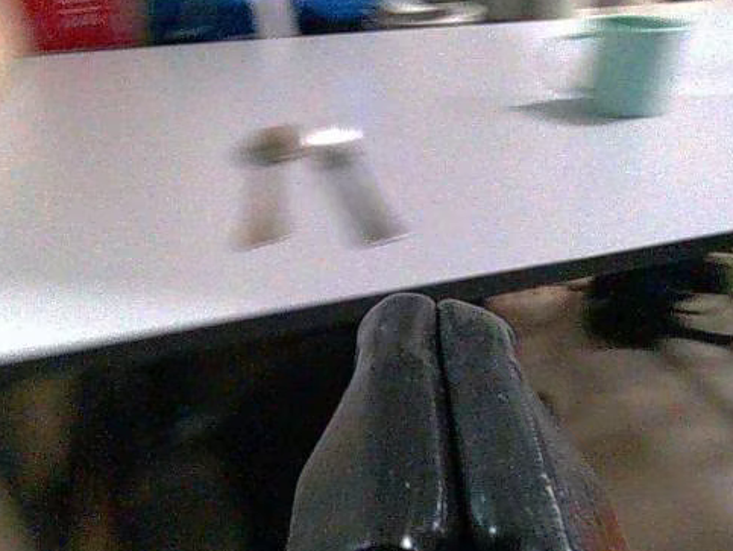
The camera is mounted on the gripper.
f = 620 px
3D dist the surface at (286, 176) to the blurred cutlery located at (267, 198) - 1.4 inches
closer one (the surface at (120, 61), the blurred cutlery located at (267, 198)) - the blurred cutlery located at (267, 198)
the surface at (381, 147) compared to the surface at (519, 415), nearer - the surface at (519, 415)
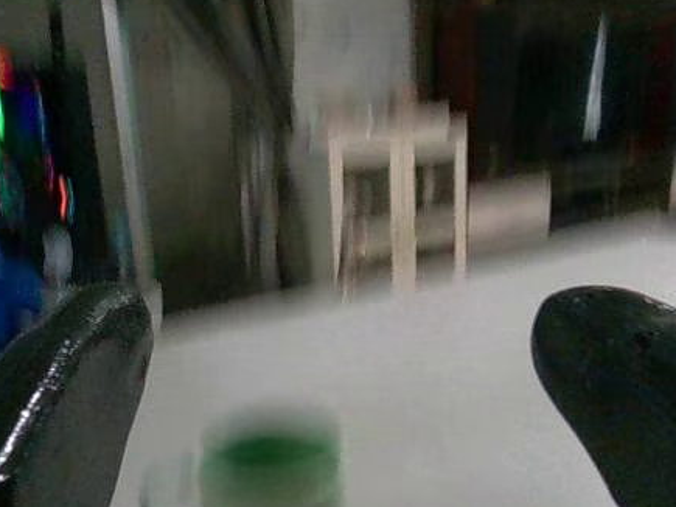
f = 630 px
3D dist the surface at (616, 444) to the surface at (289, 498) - 10.1 inches
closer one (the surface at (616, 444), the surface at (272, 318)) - the surface at (616, 444)
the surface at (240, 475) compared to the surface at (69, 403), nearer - the surface at (69, 403)
